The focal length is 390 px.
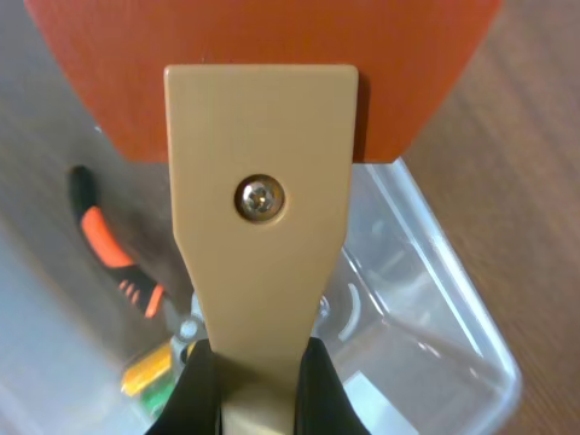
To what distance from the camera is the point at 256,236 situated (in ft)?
0.240

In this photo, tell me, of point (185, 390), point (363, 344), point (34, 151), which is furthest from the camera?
point (363, 344)

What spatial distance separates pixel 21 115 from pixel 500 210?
32.8cm

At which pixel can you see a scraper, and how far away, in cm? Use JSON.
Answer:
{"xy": [262, 181], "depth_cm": 7.2}

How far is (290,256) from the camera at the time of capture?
0.075 m

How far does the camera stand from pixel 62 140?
0.715 ft

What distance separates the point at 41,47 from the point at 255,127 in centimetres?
21.7

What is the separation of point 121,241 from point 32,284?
57 millimetres

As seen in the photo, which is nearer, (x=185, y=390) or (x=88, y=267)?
(x=185, y=390)

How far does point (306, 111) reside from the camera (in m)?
0.067

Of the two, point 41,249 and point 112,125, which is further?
point 41,249

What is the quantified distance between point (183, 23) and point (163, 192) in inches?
7.24

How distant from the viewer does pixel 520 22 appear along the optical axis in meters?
0.301

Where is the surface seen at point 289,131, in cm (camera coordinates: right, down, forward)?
(0.0, -1.5, 6.8)

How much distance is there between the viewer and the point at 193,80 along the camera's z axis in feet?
0.210

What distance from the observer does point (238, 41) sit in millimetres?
64

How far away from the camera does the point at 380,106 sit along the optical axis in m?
0.071

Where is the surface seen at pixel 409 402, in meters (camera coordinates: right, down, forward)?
(0.062, 0.097, 0.212)
